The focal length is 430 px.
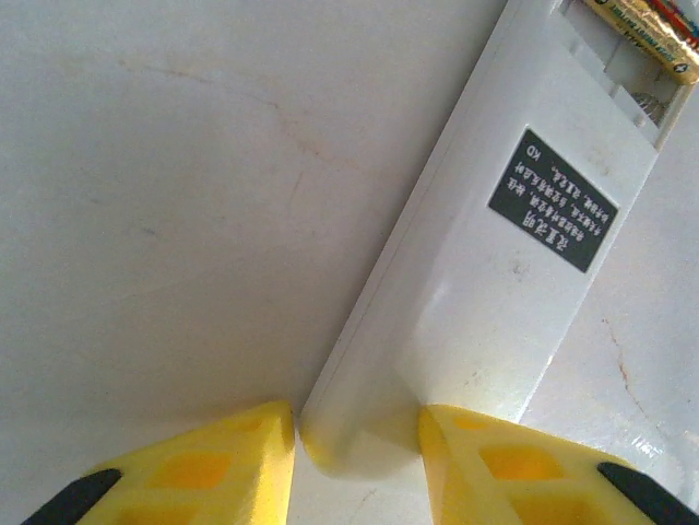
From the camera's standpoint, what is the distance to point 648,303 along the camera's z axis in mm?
147

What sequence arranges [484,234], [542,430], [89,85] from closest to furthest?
1. [89,85]
2. [484,234]
3. [542,430]

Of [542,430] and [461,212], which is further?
[542,430]

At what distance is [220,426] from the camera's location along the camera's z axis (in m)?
0.078

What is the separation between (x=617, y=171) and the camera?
0.320ft

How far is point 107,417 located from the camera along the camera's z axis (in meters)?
0.079

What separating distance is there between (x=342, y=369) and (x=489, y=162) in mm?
51

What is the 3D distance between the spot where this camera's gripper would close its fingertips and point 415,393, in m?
0.015

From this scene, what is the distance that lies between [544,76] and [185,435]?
95 millimetres

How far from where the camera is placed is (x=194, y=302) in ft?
0.265

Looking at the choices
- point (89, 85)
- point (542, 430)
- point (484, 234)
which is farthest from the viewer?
point (542, 430)

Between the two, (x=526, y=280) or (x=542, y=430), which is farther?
(x=542, y=430)

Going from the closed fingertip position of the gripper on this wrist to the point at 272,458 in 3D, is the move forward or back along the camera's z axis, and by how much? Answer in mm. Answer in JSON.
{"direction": "back", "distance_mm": 19}

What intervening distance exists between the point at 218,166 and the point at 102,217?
0.021m

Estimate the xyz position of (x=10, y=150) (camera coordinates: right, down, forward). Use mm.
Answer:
(-51, -17, 64)

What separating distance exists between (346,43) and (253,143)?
0.087 feet

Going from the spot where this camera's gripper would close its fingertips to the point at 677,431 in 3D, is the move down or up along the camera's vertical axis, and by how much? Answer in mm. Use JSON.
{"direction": "down", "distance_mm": 36}

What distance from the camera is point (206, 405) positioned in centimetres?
8.7

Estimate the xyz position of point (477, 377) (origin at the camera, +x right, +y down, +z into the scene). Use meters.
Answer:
(0.028, 0.026, 0.095)

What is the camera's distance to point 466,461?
0.065 metres

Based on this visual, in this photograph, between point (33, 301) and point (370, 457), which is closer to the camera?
point (33, 301)

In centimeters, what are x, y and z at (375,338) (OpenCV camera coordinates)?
(0.5, 1.5, 8.6)

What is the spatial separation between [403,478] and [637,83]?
112 millimetres

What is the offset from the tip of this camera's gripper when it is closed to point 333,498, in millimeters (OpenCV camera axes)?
(-6, 24, 13)

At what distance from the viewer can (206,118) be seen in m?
0.074

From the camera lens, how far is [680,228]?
144mm
